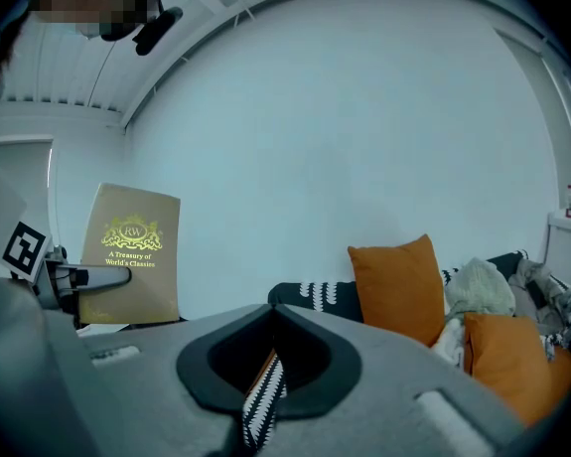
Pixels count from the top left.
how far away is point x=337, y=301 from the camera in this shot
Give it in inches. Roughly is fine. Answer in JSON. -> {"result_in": 25}
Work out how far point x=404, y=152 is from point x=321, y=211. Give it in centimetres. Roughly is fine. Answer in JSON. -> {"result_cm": 46}
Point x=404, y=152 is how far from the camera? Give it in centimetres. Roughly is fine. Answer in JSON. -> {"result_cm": 52}
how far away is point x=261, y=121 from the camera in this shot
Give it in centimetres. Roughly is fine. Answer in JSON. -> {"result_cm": 71}
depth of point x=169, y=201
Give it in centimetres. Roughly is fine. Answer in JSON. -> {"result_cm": 23}
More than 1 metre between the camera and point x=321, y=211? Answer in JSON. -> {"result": false}
